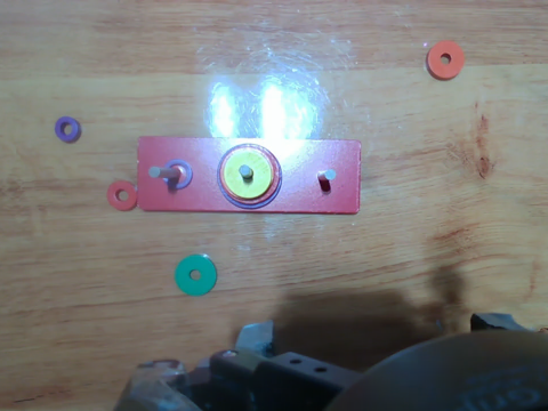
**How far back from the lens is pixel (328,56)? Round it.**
42cm

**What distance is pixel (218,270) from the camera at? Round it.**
43cm

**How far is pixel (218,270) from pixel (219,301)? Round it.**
3cm

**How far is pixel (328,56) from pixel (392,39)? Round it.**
5cm

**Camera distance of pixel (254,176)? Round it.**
38cm

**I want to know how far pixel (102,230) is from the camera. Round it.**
43cm

